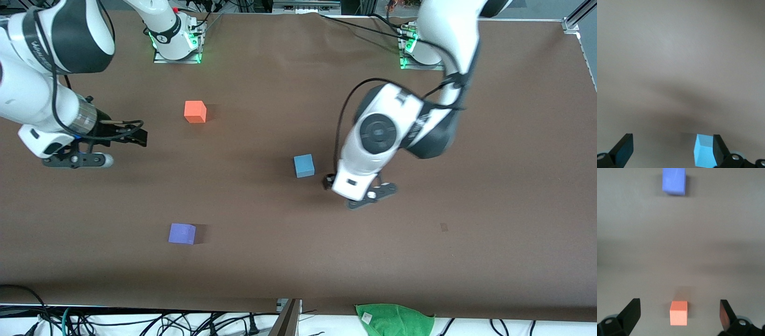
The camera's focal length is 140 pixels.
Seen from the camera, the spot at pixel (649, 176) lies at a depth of 0.425m.
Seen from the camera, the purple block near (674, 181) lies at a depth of 0.367m.
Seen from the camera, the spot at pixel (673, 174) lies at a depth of 0.363m.
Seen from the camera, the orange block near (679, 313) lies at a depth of 0.482m.
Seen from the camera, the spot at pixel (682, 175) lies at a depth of 0.362m.
